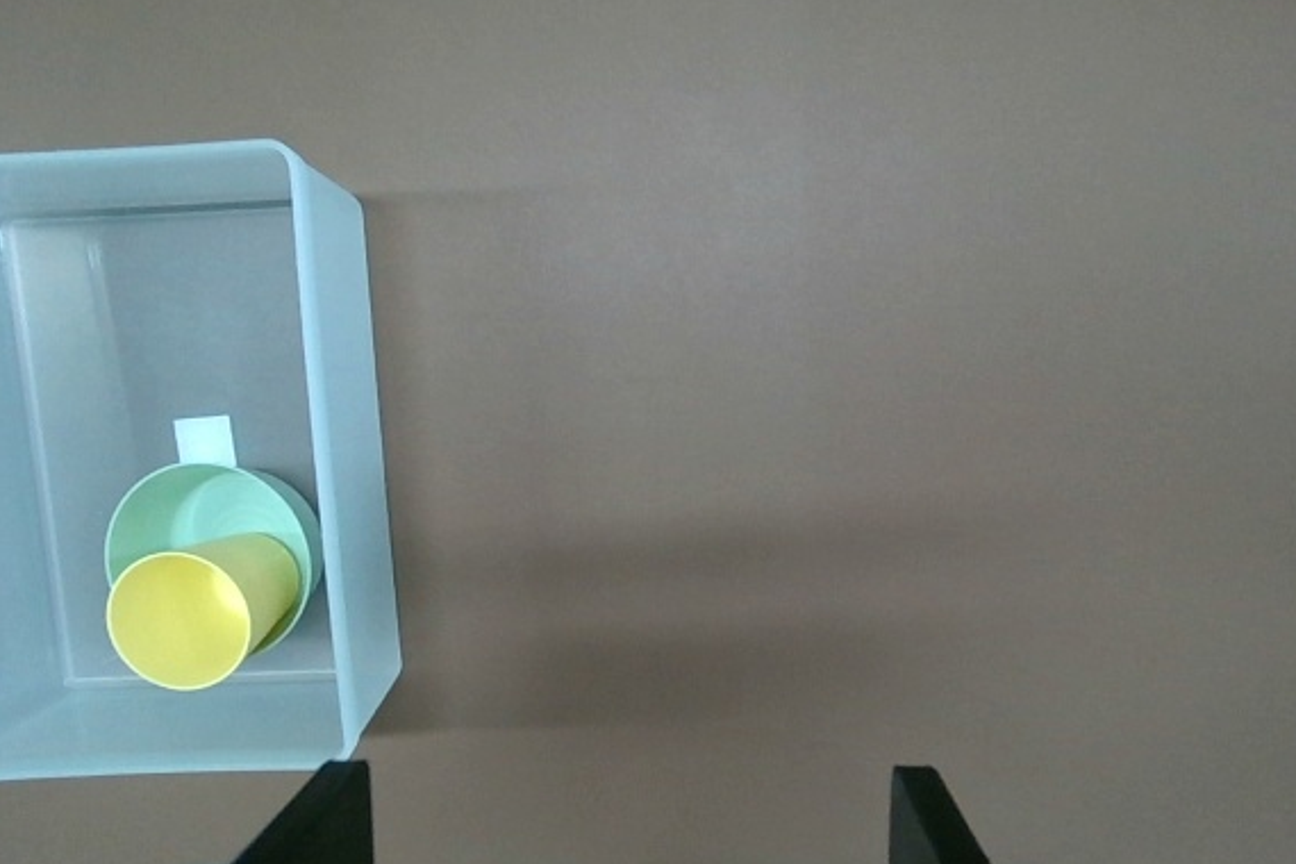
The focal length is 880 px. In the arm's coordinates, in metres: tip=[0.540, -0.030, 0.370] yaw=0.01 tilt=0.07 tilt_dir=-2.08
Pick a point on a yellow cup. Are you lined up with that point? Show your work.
Yellow cup: at (192, 608)
Spot straight below the gripper: (695, 457)
Offset right in the picture ~ -0.269 m
Offset up in the picture ~ -0.063 m
Picture right, in the arm's axes = (cos(yaw), sin(yaw)) = (cos(0.01), sin(0.01)) = (1.000, 0.010)
Picture up, in the arm's axes = (-sin(yaw), cos(yaw)) = (-0.010, 1.000)
Move = offset right * picture right + offset up * picture up = -0.269 * (1.000, 0.010) + (-0.063) * (-0.010, 1.000) = (-0.268, -0.066) m
Target = tip + move = (0.540, -0.030) + (-0.268, -0.066) = (0.272, -0.096) m
Distance to move = sqrt((-0.268)**2 + (-0.066)**2) = 0.276 m
Lined up (within 0.02 m)? 0.276 >= 0.02, so no
